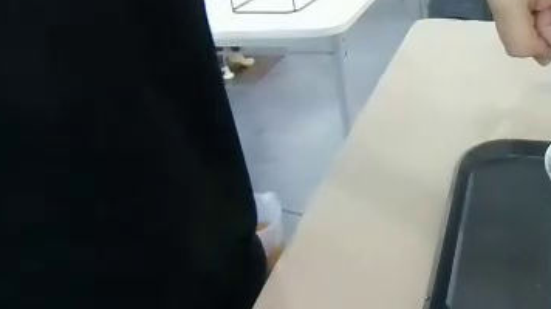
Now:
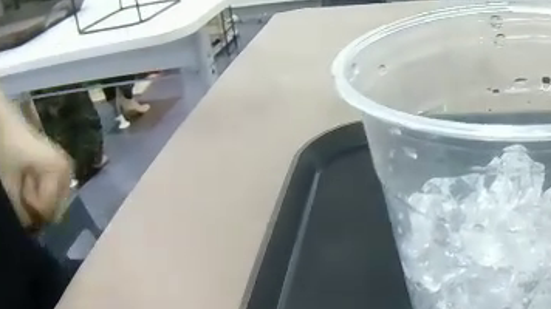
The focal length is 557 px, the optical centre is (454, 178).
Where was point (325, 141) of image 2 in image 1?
[478, 151]
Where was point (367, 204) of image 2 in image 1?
[509, 205]
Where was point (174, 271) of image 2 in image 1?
[375, 235]
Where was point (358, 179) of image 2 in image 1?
[501, 185]
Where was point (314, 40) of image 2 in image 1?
[455, 56]
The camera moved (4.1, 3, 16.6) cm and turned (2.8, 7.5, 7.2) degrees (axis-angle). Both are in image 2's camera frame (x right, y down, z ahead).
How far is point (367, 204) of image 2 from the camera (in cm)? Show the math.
Match in image 1: (509, 205)
Lens distortion: small
With the camera's turn undone = (509, 205) rotated by (-2.8, -7.5, -7.2) degrees = (441, 230)
Disparity in x = 441 − 367 = 74 px
Pixels from centre = 441 − 454 = -13 px
Depth = (focal length × move right − pixels from centre × move ahead) ÷ disparity = (557 × 4.1 − (-13) × 16.6) ÷ 74 = (2283.7 − (-215.8)) ÷ 74 = 2499.5 ÷ 74 = 33.8 cm
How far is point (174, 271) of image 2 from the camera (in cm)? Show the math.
Match in image 1: (375, 235)
Lens distortion: too large to triangulate
Estimated depth ≈ 28.8 cm
